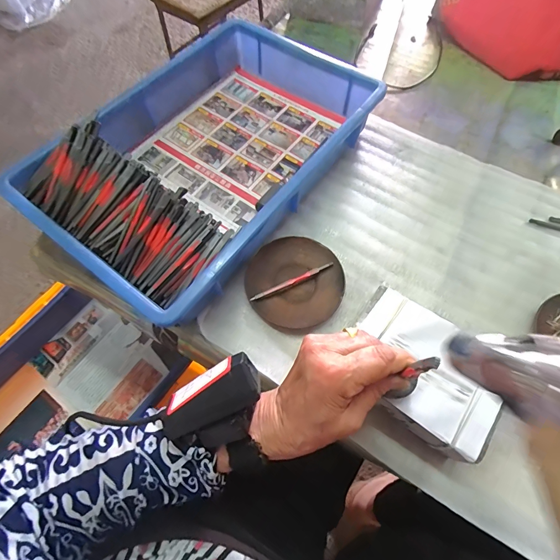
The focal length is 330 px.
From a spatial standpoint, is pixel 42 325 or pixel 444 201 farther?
pixel 42 325

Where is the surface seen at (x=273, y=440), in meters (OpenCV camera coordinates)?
(-0.004, 0.114, 0.248)

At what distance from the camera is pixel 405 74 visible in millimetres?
565

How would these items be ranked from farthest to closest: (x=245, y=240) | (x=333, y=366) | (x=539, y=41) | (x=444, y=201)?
1. (x=539, y=41)
2. (x=444, y=201)
3. (x=245, y=240)
4. (x=333, y=366)

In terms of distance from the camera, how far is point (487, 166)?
479 mm

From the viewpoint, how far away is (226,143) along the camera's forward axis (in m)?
0.501

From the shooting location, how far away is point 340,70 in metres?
0.464

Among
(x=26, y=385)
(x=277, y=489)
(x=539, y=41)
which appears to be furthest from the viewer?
(x=26, y=385)

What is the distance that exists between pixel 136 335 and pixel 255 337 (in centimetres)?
40.4

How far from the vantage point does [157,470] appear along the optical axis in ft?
0.842

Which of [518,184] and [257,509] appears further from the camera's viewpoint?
[518,184]

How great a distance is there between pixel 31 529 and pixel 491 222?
1.806 feet

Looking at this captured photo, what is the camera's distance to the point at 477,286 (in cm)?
40.7

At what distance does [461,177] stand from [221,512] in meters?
0.515

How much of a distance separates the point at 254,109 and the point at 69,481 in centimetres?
51.8

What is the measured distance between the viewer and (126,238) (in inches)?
14.60

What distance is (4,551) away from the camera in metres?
0.220

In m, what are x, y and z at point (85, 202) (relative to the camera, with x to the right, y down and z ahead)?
(-0.218, -0.089, 0.374)

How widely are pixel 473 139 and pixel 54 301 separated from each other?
77.4 centimetres

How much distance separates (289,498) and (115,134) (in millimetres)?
506

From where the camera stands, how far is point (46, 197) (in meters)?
0.384

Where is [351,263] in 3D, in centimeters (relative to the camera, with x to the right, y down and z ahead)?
(9.0, -2.2, 41.6)

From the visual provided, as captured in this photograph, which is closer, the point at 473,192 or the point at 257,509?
the point at 257,509
